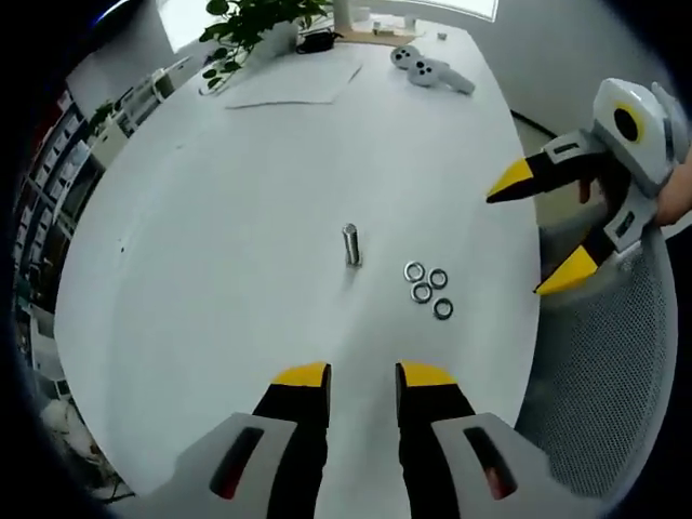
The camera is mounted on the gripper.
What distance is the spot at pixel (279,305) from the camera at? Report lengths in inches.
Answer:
~7.8 inches.
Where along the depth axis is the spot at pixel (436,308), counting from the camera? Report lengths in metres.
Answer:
~0.191 metres.
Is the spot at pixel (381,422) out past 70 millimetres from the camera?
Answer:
Yes.
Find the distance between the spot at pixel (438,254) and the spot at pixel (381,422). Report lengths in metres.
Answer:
~0.161 metres.
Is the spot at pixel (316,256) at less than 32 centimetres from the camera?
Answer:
Yes.
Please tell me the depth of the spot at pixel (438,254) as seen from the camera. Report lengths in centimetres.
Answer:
~20.9 centimetres.
